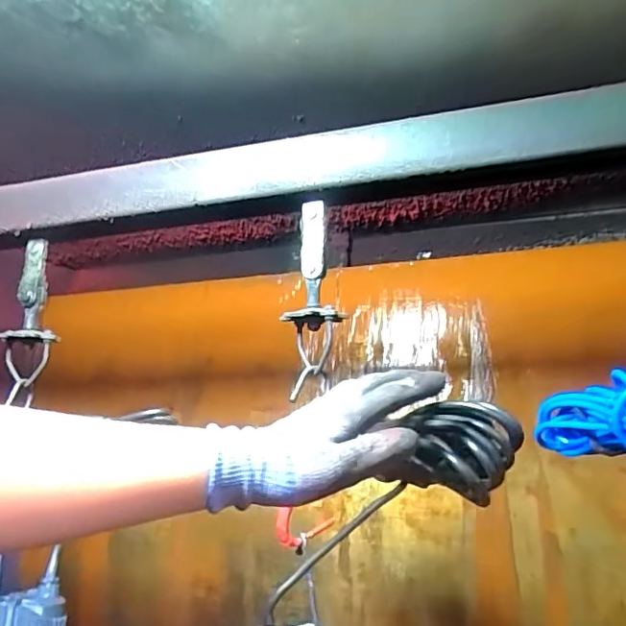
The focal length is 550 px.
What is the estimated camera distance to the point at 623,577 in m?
1.130

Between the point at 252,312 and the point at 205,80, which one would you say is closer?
the point at 205,80

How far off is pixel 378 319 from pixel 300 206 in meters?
0.773

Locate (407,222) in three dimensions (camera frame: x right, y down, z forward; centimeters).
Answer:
(26.5, -25.4, 153.3)

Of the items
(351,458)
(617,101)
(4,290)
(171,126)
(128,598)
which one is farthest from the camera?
(4,290)

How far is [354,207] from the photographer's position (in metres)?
1.413

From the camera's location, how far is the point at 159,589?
1.411 metres

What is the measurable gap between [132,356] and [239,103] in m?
0.971

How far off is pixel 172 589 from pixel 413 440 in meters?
1.249

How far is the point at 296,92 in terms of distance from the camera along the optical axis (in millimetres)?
955

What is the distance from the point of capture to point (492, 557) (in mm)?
1213

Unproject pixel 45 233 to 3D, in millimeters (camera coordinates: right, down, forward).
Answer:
(-364, -108, 746)

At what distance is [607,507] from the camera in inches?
45.51

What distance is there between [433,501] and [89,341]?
3.642ft

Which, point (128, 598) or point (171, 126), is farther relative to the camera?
point (128, 598)

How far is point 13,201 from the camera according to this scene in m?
0.741

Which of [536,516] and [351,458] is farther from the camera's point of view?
[536,516]

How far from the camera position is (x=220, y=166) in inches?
27.03

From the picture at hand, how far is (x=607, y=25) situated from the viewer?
34.83 inches

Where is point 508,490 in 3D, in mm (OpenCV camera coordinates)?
(430, 390, 1206)

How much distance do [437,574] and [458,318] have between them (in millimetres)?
594

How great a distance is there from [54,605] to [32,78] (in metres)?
0.783

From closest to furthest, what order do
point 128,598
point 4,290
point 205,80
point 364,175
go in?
point 364,175
point 205,80
point 128,598
point 4,290
